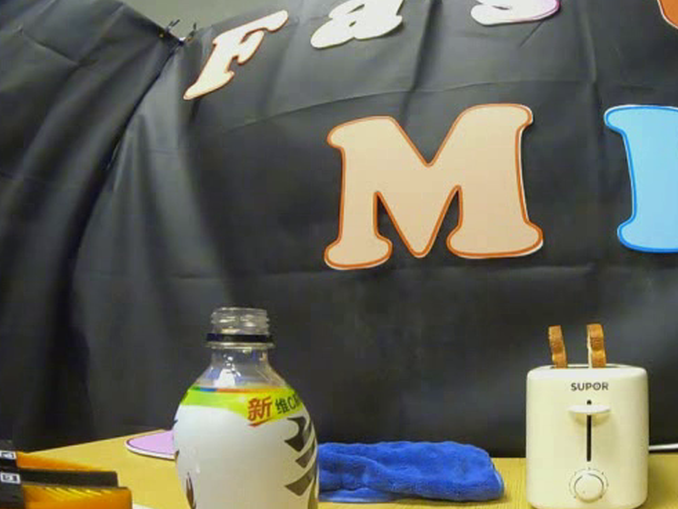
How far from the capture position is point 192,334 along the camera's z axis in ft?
3.341

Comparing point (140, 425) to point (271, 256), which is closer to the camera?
point (271, 256)

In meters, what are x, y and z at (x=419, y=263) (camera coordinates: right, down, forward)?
(0.140, 0.018, 0.770)

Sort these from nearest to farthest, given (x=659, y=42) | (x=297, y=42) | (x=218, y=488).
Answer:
(x=218, y=488)
(x=659, y=42)
(x=297, y=42)

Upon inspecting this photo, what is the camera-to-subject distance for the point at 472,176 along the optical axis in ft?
2.486

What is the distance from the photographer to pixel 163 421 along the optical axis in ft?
3.378

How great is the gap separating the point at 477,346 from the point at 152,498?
0.565 m

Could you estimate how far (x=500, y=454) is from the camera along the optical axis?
60.8cm

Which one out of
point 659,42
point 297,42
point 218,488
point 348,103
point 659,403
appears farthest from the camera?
point 297,42

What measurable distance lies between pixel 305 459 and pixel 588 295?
585 mm

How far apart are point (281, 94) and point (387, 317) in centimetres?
73.8

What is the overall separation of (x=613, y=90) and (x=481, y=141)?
0.273 meters

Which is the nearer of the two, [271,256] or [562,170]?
[562,170]

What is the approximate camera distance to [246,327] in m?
0.184

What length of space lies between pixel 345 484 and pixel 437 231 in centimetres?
49.5

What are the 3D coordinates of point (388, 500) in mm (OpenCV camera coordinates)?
(37, 306, 427)

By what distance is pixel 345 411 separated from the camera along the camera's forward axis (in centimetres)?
75.8

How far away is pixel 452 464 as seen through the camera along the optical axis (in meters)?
0.449

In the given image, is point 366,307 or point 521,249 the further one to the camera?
point 366,307

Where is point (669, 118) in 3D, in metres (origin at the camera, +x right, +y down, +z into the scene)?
(0.523, -0.309, 0.585)

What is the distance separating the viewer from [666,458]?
43.7 cm

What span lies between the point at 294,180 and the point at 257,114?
1.075 feet

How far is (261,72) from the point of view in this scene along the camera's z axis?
1211 millimetres
